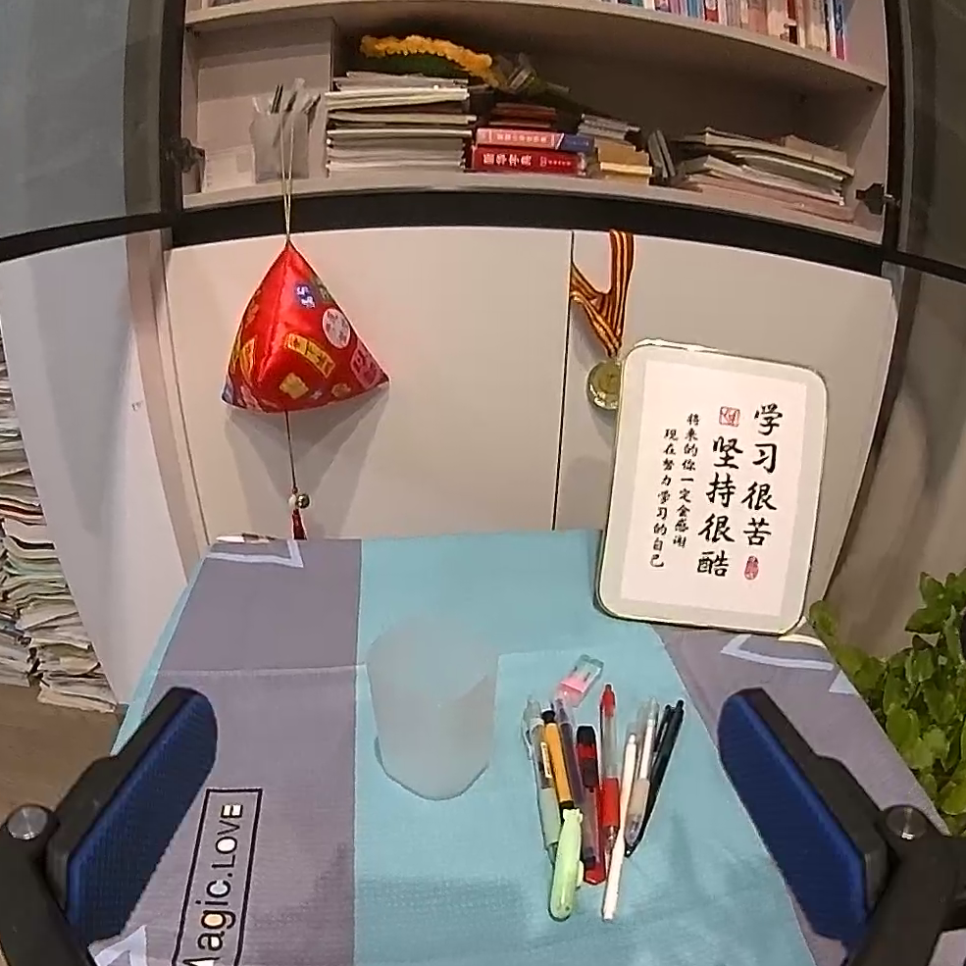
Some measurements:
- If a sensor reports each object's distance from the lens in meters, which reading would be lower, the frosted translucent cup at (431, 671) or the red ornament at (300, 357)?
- The frosted translucent cup
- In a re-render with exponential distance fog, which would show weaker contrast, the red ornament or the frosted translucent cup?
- The red ornament
